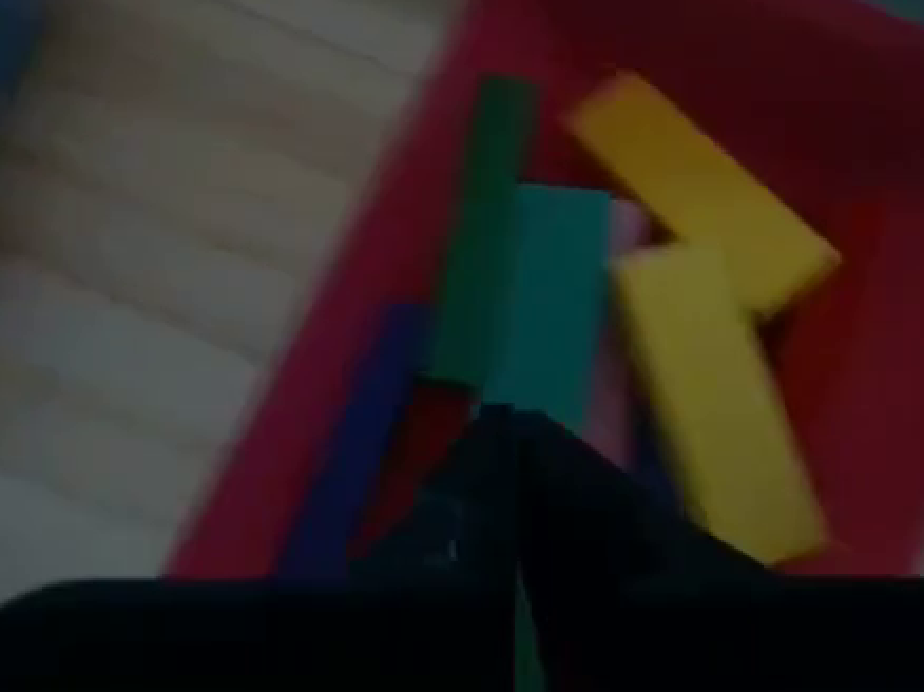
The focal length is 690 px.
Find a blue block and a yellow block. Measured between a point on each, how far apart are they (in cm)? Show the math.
Blue block: at (313, 562), depth ~ 16.3 cm
Yellow block: at (688, 323), depth ~ 15.7 cm
Difference in the image plane ~ 10.4 cm
Depth difference = 16.3 - 15.7 = 0.6 cm
Distance = sqrt(difference in the image plane**2 + depth difference**2) = sqrt(10.4**2 + 0.6**2) = 10.4 cm
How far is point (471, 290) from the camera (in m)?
0.159
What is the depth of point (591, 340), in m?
0.160
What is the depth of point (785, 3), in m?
0.151
